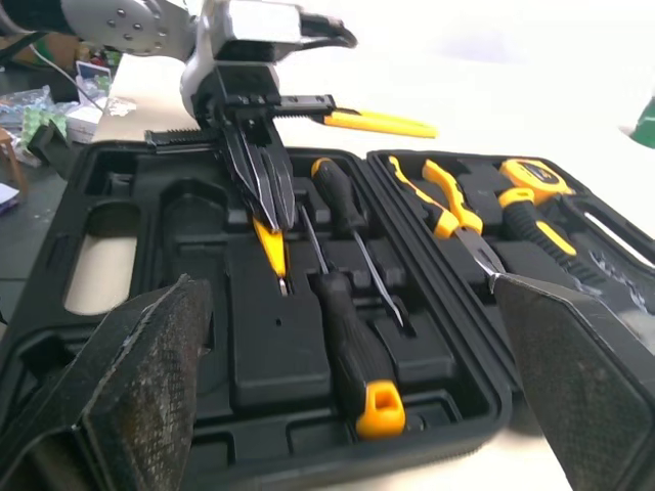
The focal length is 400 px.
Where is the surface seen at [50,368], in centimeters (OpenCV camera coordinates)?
(-10.8, 4.7, 15.5)

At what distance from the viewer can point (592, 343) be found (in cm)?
6.4

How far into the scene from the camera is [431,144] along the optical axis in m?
0.431

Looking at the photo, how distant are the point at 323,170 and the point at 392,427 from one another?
0.618 ft

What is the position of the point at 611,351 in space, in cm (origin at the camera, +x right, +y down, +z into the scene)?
(4.3, 1.6, 6.1)

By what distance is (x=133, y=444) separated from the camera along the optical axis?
2.26 inches

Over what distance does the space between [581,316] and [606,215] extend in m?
0.298

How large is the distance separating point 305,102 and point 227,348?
161 millimetres

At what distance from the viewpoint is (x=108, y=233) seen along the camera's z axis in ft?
0.754

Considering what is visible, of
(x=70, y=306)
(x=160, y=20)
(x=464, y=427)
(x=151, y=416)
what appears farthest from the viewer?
(x=160, y=20)

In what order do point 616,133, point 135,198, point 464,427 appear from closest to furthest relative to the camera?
point 464,427 → point 135,198 → point 616,133

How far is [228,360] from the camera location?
0.173 meters

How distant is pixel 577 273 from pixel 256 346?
19.4 centimetres

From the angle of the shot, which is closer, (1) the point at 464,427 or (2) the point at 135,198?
(1) the point at 464,427

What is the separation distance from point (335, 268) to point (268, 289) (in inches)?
1.64

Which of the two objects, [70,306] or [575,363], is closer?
[575,363]

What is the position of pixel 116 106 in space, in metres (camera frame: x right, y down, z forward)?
(-0.201, -0.133, 0.379)

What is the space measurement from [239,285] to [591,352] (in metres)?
0.158

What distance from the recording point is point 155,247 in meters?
0.208

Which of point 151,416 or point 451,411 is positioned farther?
point 451,411

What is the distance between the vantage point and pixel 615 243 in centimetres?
27.0

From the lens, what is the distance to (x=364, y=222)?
0.252 m

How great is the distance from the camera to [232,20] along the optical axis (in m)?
0.196
